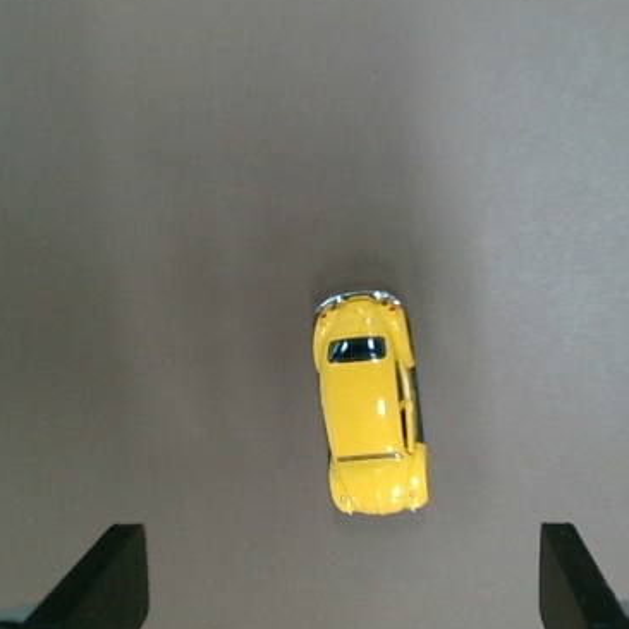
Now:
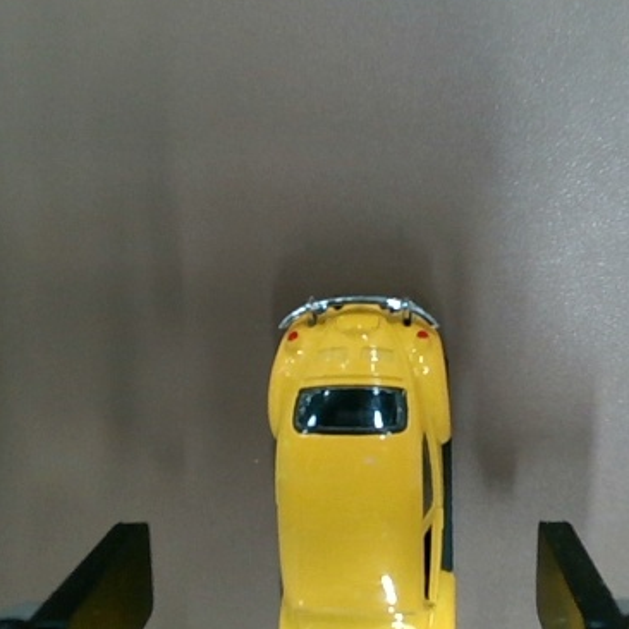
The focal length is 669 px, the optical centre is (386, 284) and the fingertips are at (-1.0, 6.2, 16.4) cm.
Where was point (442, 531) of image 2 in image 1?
[412, 414]
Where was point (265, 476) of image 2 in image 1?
[313, 398]
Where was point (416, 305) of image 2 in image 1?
[390, 294]
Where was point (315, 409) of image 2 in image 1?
[339, 351]
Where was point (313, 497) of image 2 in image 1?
[341, 396]
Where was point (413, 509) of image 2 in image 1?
[393, 397]
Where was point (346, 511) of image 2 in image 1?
[359, 402]
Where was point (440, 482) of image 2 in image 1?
[409, 387]
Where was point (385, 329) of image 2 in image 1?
[373, 307]
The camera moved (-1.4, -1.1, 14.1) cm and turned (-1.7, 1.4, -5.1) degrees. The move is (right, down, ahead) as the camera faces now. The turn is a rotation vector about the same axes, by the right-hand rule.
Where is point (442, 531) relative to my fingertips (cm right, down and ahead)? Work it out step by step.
In image 1: (412, 414)
Lens distortion: small
Without the rotation = (412, 414) rotated by (1.7, -1.4, 5.1) degrees = (385, 395)
Parallax in y = 395 - 531 = -136 px
Pixels from centre = 395 - 284 = 111 px
Depth = (focal length * move down - pixels from centre * move ahead) / parallax = (669 * (-1.1) - 111 * 14.1) / (-136) = (-735.9 - 1565.1) / (-136) = -2301 / (-136) = 16.9 cm
Right of the camera = (x - centre x) * depth / focal length = (442 - 386) * 16.9 / 669 = 1.4 cm
Down from the camera = (y - centre y) * depth / focal length = (531 - 284) * 16.9 / 669 = 6.2 cm
Offset = (right, down, depth) - fingertips = (1.4, 6.2, 16.9) - (-1.0, 6.2, 16.4) = (2.4, 0.0, 0.5) cm
Between the fingers? maybe
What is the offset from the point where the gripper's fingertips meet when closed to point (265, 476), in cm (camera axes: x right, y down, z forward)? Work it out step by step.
In image 1: (313, 398)
Lens distortion: small
Without the rotation = (313, 398) rotated by (1.7, -1.4, 5.1) degrees = (288, 370)
Parallax in y = 370 - 476 = -106 px
Pixels from centre = 370 - 284 = 86 px
Depth = (focal length * move down - pixels from centre * move ahead) / parallax = (669 * (-1.1) - 86 * 14.1) / (-106) = (-735.9 - 1212.6) / (-106) = -1948.5 / (-106) = 18.4 cm
Right of the camera = (x - centre x) * depth / focal length = (265 - 386) * 18.4 / 669 = -3.3 cm
Down from the camera = (y - centre y) * depth / focal length = (476 - 284) * 18.4 / 669 = 5.3 cm
Offset = (right, down, depth) - fingertips = (-3.3, 5.3, 18.4) - (-1.0, 6.2, 16.4) = (-2.3, -0.9, 2.0) cm
Between the fingers? no
